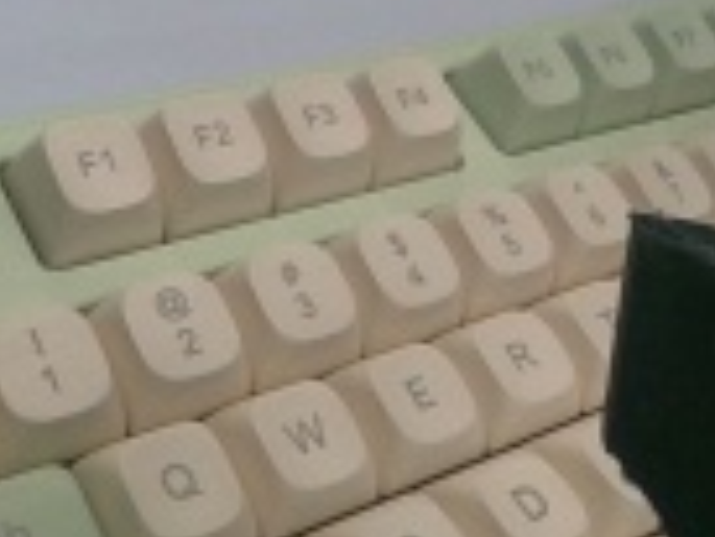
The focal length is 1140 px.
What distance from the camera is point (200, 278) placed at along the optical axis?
0.147 metres

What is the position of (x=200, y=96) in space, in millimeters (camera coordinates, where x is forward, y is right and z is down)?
(170, -24, -26)

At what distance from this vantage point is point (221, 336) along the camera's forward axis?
0.470ft

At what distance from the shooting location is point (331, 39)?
0.836 feet

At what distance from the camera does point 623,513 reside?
0.508 ft

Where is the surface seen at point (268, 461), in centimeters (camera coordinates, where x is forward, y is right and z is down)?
(13.7, -1.1, 2.3)

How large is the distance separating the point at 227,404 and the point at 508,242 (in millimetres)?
54

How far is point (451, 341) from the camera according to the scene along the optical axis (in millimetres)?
163

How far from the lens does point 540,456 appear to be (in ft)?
0.517

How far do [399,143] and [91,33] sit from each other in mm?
83

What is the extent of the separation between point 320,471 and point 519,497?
27 millimetres

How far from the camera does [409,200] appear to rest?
181 mm

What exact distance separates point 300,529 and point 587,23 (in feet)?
0.384

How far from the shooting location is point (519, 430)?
16.0 cm

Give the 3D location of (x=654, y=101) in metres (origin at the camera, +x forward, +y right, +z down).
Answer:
(0.217, 0.053, -0.030)

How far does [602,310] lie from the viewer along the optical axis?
17.6cm
